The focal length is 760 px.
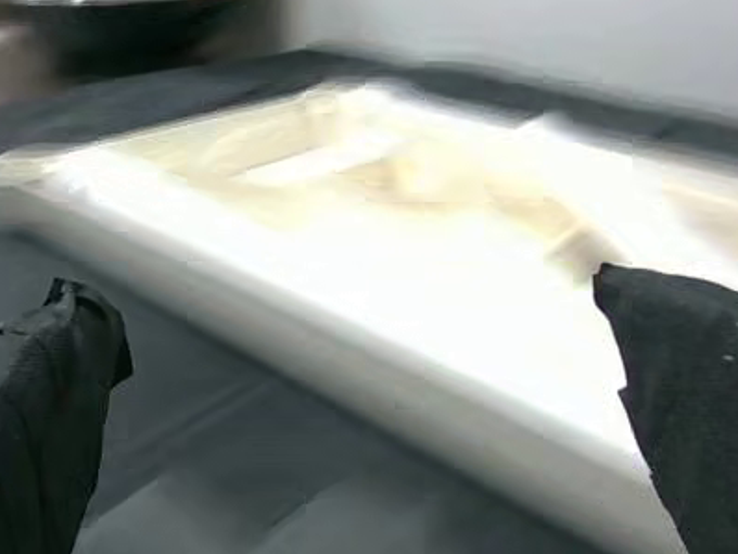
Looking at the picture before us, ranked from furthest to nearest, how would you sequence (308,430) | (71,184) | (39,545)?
(71,184), (308,430), (39,545)

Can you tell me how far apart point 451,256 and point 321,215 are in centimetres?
10.0

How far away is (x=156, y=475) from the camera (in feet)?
0.991

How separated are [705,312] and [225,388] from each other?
0.965ft

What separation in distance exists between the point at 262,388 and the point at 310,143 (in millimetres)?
344

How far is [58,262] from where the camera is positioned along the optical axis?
0.460 m

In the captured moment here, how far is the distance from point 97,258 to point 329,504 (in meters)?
0.249

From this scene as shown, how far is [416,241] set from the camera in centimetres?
44.5

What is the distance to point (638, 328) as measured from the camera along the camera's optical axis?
97mm

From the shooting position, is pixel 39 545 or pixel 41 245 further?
pixel 41 245

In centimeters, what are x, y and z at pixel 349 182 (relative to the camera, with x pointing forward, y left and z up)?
(51.9, 1.3, 6.5)

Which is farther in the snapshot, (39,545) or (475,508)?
(475,508)

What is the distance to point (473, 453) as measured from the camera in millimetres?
314

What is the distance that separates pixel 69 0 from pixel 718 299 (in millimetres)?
1022

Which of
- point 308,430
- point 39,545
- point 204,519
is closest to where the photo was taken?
point 39,545

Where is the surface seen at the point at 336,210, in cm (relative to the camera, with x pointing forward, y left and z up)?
(48.4, 2.0, 4.3)

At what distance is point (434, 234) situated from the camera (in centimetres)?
45.4

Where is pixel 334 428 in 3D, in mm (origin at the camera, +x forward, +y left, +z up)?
(334, 15, -66)

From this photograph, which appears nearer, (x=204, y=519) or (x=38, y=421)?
(x=38, y=421)

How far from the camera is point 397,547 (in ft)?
0.903

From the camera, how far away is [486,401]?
304 mm

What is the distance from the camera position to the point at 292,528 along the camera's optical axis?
0.923 feet

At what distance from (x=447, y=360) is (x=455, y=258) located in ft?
0.373
